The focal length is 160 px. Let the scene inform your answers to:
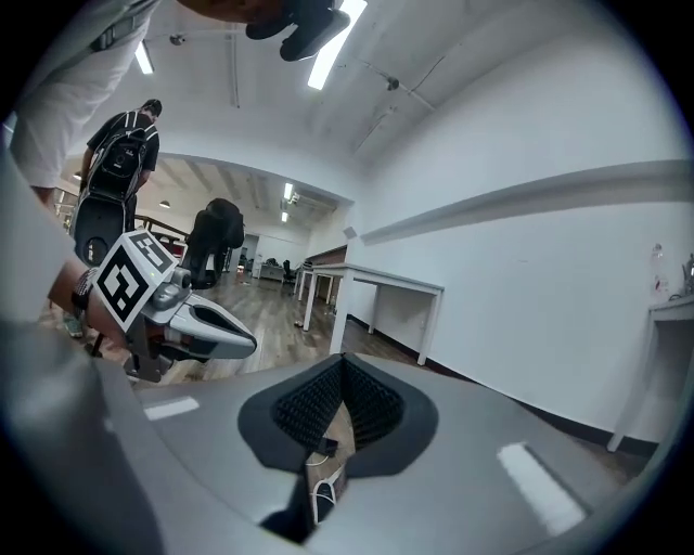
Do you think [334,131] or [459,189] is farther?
[334,131]

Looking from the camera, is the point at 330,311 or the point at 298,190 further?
the point at 298,190

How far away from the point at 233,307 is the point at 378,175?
317.3cm

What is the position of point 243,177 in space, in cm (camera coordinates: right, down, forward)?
(-334.4, -319.3, 435.4)

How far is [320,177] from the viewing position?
2.67 m

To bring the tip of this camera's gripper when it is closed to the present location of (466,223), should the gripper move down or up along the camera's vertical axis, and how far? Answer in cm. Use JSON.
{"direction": "up", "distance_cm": 51.5}

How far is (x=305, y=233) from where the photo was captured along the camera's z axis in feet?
20.16

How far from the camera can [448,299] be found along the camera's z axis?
4.323 ft

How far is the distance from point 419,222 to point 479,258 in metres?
0.87

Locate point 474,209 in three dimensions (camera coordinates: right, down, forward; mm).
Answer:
(1140, -578, 1171)

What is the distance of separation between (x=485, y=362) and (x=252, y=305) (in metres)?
2.98

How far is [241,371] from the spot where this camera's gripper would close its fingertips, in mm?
1089

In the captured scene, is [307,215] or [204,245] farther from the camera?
[307,215]

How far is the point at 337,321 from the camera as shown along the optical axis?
1.01m

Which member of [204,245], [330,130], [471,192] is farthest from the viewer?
[330,130]

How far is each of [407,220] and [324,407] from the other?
2039 mm

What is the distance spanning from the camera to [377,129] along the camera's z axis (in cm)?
213.1

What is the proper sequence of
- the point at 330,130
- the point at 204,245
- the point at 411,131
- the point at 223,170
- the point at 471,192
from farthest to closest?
the point at 223,170, the point at 330,130, the point at 411,131, the point at 204,245, the point at 471,192

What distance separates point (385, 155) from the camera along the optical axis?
8.210 ft

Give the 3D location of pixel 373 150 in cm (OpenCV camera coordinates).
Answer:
(52.8, -237.5, 264.3)

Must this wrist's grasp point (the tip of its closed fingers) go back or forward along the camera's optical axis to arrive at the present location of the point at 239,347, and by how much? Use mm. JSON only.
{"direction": "forward", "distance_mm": 50}

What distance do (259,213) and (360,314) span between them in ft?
17.36

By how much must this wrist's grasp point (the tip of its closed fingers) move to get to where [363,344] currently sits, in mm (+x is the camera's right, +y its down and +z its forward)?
(211, 735, 1654)

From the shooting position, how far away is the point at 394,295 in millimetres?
1989

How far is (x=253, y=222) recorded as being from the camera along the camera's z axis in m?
5.32

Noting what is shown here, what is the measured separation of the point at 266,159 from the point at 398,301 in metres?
3.05

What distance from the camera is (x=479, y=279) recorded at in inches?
42.70
